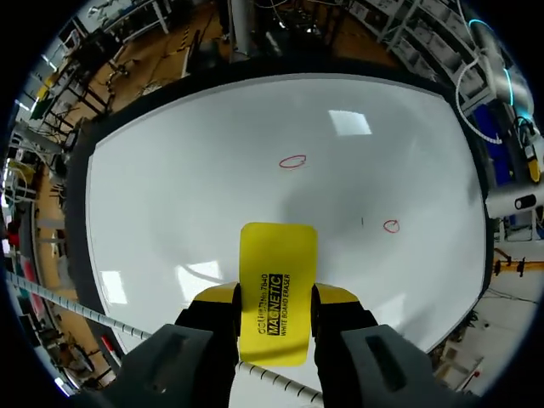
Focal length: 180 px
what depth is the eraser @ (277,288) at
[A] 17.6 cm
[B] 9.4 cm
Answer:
B
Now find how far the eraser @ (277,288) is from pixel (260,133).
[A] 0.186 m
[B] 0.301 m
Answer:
A
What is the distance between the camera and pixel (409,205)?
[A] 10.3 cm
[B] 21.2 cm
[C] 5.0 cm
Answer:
B
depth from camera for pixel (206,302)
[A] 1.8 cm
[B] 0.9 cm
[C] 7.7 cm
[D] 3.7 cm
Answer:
C
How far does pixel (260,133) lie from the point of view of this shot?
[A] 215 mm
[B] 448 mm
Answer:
A
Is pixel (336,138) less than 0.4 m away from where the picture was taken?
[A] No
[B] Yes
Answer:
B
